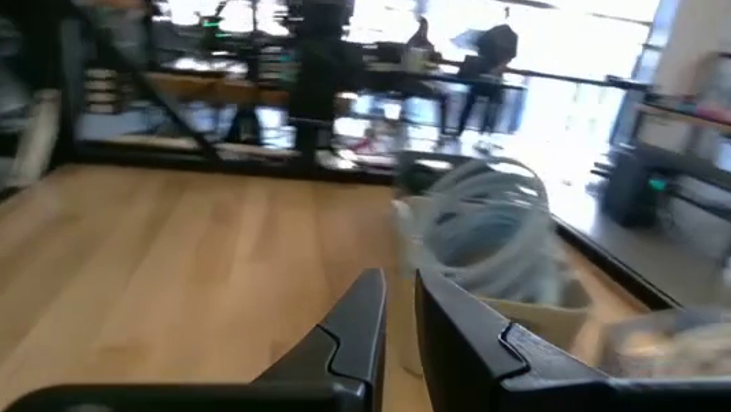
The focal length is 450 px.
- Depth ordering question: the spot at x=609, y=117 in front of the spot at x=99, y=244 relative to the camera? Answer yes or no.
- no
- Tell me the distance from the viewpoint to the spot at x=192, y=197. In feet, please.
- 2.0 ft
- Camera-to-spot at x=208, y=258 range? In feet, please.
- 1.5 ft
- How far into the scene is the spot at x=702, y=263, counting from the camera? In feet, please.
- 9.3 ft
